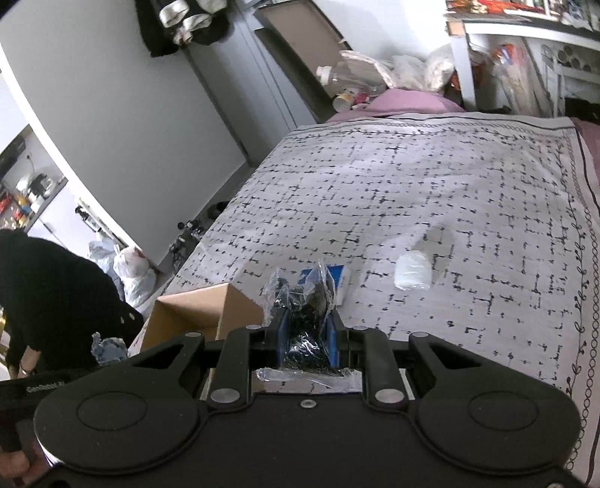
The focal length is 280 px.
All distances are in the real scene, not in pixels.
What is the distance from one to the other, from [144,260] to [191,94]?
98.9cm

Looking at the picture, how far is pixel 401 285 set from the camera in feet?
1.007

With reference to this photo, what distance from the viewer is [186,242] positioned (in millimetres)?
1391

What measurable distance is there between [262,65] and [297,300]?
1421mm

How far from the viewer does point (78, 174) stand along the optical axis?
0.948 meters

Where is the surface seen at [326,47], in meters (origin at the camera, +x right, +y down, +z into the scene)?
(0.071, -0.765, 0.872)

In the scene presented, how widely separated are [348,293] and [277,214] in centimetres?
25.1

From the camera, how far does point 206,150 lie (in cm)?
154.9

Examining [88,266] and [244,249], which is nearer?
[244,249]

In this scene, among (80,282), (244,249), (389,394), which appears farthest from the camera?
(80,282)

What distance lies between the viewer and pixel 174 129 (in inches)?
52.95

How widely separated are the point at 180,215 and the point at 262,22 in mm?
1125

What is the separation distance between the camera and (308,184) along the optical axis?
1.855ft

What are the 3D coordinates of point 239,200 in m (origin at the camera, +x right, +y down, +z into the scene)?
(-0.158, -0.109, 0.633)

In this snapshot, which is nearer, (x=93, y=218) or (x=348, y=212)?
(x=348, y=212)

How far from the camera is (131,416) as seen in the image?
4.2cm

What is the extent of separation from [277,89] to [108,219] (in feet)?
3.635

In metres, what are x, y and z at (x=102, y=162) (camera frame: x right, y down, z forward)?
(-0.995, -0.411, 1.042)

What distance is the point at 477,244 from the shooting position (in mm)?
311

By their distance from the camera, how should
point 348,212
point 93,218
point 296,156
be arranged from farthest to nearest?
point 93,218 > point 296,156 > point 348,212

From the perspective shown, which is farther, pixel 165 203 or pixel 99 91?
pixel 165 203

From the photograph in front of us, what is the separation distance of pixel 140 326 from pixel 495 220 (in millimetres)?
1409

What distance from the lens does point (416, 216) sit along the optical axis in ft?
1.249
